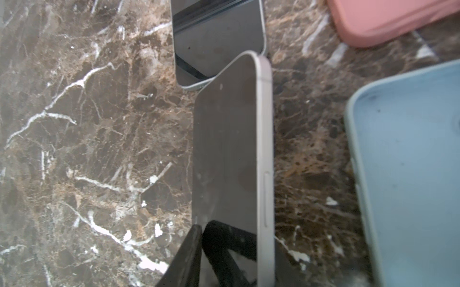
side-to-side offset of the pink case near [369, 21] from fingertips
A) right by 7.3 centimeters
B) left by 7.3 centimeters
A
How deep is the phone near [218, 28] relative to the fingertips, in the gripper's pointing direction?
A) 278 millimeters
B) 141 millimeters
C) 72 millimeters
C
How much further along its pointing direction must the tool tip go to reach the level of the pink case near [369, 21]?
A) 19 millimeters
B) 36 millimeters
B
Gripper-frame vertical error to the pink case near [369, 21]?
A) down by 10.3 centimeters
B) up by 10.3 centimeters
B
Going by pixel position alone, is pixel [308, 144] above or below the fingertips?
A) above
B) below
A
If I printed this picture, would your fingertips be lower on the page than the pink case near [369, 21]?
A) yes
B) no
A
